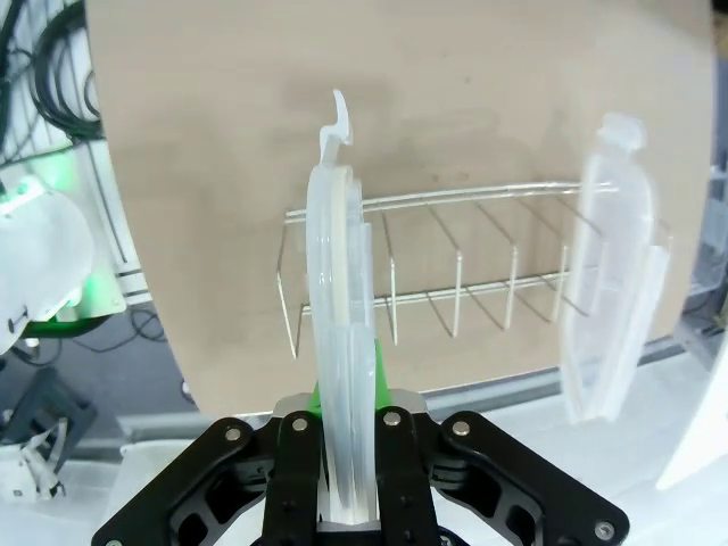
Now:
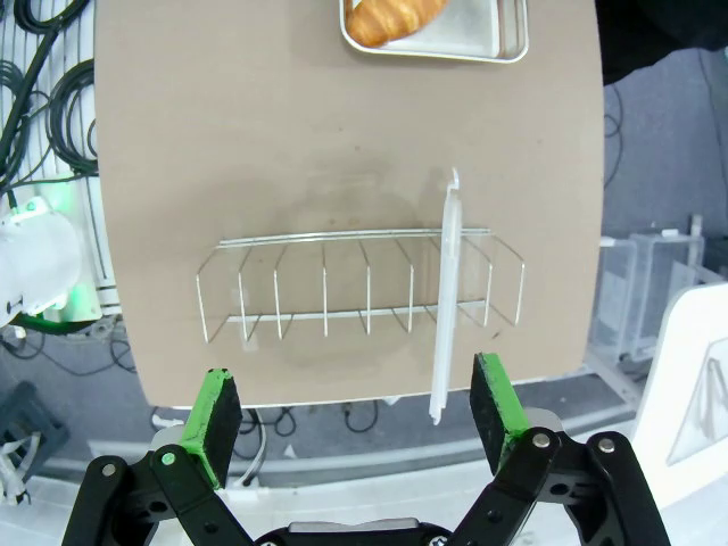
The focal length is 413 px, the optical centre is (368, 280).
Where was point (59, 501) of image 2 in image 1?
[94, 483]
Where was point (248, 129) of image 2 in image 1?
[316, 57]
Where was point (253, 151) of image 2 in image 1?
[325, 88]
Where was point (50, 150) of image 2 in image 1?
[39, 117]
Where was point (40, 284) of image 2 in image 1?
[46, 284]
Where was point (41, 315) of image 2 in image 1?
[54, 318]
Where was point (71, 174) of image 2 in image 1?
[68, 142]
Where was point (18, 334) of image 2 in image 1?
[31, 344]
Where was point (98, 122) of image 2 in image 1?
[97, 72]
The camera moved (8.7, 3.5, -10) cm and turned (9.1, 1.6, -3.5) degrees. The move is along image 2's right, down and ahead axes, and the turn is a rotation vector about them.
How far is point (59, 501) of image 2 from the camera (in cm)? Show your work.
In image 1: (94, 483)
Lens distortion: too large to triangulate
Depth by eye ≈ 138.5 cm
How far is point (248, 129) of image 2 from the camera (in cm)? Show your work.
In image 1: (316, 57)
Lens distortion: too large to triangulate
Depth by eye ≈ 39.8 cm
